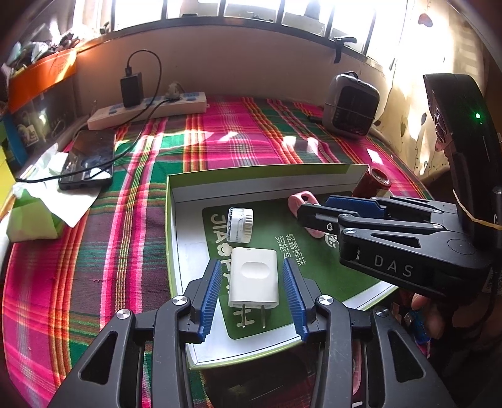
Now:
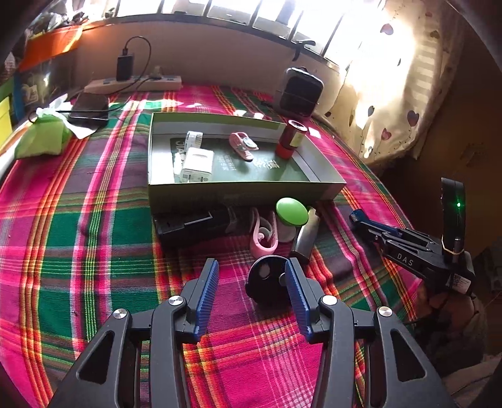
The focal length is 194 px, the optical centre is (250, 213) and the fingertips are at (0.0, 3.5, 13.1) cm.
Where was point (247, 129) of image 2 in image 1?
[308, 179]
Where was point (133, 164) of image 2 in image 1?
[152, 268]
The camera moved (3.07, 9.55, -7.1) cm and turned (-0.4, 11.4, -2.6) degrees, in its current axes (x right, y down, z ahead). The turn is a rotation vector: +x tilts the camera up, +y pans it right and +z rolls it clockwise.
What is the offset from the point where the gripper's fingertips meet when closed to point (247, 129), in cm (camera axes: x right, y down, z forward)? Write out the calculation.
In image 1: (308, 179)
Lens distortion: too large to triangulate
Depth by eye ~ 28.7 cm
Right of the camera ~ -0.5 cm
Down from the camera ~ -13.3 cm
From the fingertips = (right, down, depth) - fingertips = (-0.5, -13.3, 28.7) - (0.0, 3.5, 13.1) = (-0.5, -16.8, 15.6) cm
Between the fingers? no
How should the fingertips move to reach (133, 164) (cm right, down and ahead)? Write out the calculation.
In image 1: (152, 268)
Lens distortion: too large to triangulate
Depth by eye ~ 18.9 cm
Right of the camera ~ -13.5 cm
Down from the camera ~ -5.7 cm
From the fingertips = (right, down, depth) - fingertips = (-13.5, -5.7, 18.9) - (0.0, 3.5, 13.1) = (-13.5, -9.2, 5.8) cm
Between the fingers? no
